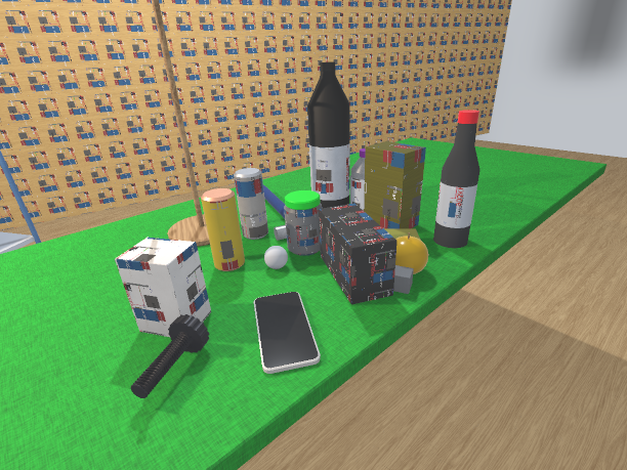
the box at (163,283) depth (from camera) ... 0.41 metres
point (375,311) depth estimate ... 0.49 metres
deeper object, point (4,461) vs the bottle at (330,139) ... the bottle at (330,139)
measured depth of the can at (251,203) ... 0.67 metres
the ball at (276,257) z distance from camera ... 0.58 metres
